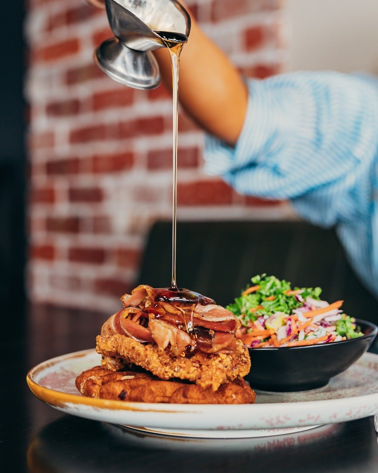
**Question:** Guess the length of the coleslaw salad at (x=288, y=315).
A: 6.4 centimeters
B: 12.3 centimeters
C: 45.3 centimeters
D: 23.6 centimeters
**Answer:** B

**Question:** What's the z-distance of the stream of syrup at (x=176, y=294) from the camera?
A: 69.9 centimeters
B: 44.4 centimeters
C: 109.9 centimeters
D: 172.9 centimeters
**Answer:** A

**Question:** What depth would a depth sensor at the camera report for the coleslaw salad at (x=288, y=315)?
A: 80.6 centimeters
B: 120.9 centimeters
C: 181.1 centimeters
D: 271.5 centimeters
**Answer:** A

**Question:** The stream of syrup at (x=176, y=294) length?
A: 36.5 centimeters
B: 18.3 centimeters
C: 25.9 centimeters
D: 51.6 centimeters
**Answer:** C

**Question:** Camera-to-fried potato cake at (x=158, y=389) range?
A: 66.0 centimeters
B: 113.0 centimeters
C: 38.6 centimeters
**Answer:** A

